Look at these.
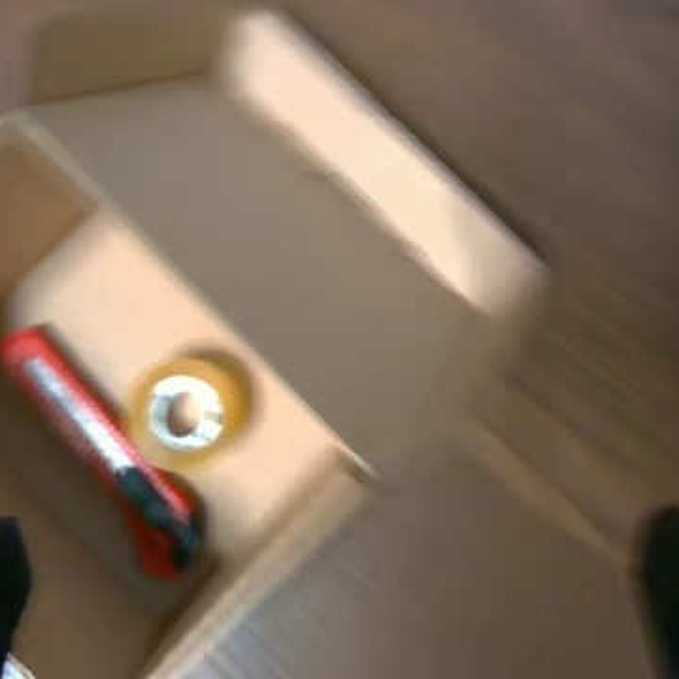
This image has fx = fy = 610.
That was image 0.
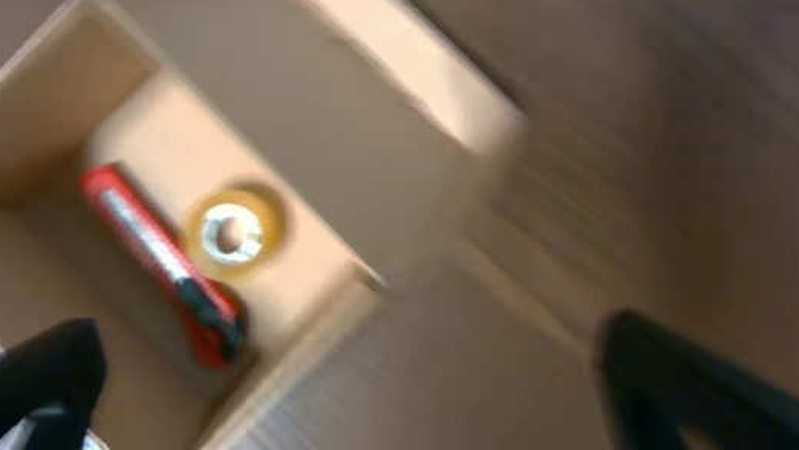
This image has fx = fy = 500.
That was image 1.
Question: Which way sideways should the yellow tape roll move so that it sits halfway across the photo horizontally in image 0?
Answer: right

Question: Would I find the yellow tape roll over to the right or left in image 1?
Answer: left

